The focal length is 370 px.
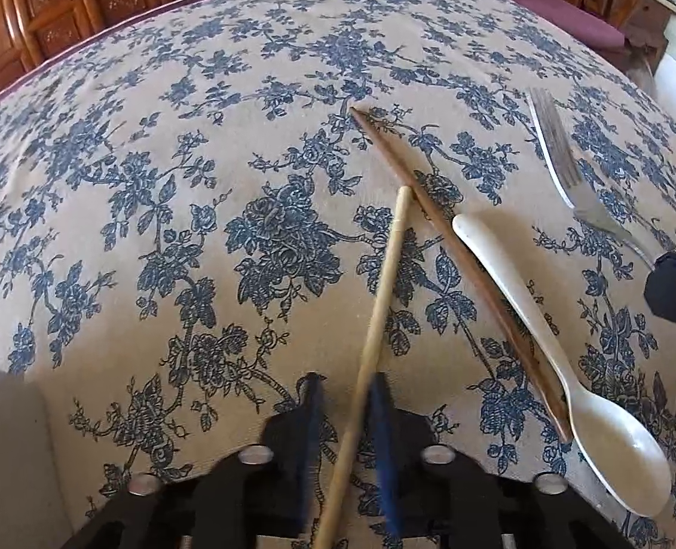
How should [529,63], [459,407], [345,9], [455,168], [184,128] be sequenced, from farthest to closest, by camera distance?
[345,9], [529,63], [184,128], [455,168], [459,407]

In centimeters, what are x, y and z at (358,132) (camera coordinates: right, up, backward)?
(1.1, 8.1, -20.0)

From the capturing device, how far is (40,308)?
0.484 feet

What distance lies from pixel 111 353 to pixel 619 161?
32.4 centimetres

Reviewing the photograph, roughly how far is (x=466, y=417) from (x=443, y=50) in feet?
0.94

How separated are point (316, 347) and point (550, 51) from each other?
0.38 meters

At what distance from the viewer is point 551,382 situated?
12.5 centimetres

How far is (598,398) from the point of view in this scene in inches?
4.50

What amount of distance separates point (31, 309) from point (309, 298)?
156 millimetres

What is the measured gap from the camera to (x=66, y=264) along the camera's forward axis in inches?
6.33

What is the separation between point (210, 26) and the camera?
0.31 meters

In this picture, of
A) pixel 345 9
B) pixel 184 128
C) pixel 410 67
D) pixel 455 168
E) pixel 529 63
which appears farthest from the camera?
pixel 345 9

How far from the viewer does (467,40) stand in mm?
278

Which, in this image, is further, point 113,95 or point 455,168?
point 113,95

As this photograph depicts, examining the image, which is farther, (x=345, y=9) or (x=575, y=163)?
(x=345, y=9)

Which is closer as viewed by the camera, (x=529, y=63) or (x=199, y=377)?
(x=199, y=377)

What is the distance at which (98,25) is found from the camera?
2.342 ft

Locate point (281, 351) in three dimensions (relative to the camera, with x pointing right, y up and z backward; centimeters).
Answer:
(-2.2, -2.9, -13.6)

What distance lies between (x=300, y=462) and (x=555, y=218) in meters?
0.17

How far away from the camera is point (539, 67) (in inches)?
10.12

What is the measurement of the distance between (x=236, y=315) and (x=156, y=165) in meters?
0.12

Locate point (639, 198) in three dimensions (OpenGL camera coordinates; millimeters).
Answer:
(198, 53, -178)

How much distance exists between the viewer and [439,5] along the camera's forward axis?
33.5cm
